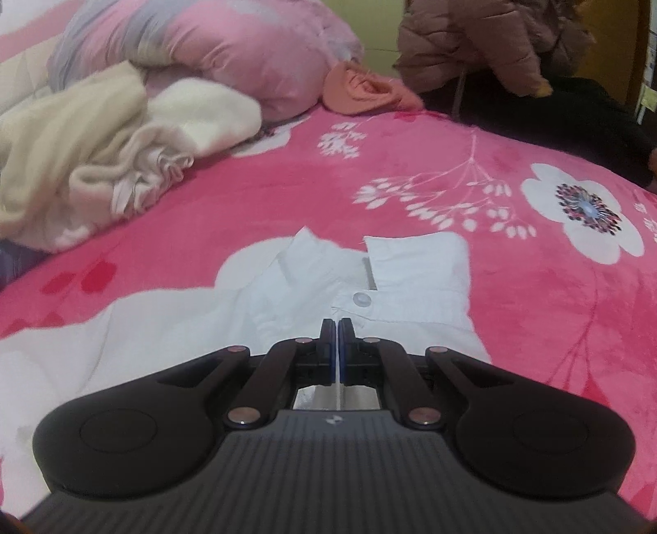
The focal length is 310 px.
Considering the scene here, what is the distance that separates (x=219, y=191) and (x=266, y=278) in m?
0.181

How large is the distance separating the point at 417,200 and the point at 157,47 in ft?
1.603

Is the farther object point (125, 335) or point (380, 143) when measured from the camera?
point (380, 143)

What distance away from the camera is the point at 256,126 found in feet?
1.426

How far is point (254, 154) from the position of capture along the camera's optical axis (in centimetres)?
42.8

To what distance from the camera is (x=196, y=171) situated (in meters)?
0.404

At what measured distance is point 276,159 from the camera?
0.413 meters

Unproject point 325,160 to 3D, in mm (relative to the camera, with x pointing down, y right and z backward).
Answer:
(-129, -13, -403)

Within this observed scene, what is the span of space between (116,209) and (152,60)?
296 mm

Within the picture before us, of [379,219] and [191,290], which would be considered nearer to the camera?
[191,290]

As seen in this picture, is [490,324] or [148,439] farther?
[490,324]

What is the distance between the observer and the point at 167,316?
218 millimetres

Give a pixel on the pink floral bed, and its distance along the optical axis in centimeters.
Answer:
(533, 328), 20.8 centimeters

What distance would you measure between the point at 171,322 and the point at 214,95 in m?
0.339

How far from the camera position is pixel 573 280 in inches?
9.46

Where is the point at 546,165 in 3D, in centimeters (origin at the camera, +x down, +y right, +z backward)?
(-15.5, 36.5, -42.1)

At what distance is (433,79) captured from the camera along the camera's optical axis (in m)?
0.550

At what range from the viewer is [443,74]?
0.530 m
